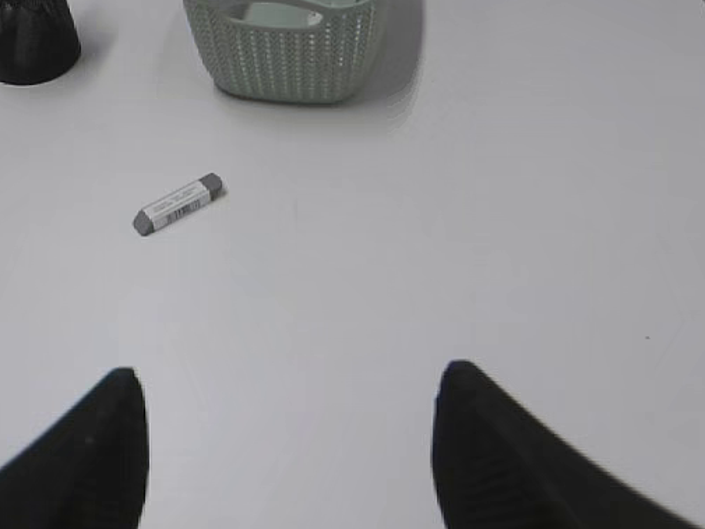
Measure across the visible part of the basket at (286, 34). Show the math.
True size ≈ 13.5 cm
Opposite edges: (193, 34), (383, 34)
Size in the image = 383 - 193 = 190 px
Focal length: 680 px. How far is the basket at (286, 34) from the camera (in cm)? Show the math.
Distance from the camera = focal length × true size / size in the image = 680 × 13.5 / 190 = 48.3 cm
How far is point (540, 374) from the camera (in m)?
0.372
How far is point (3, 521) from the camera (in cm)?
7.4
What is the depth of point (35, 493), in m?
0.080
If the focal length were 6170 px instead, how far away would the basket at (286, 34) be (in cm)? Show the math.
Distance from the camera = focal length × true size / size in the image = 6170 × 13.5 / 190 = 438.4 cm
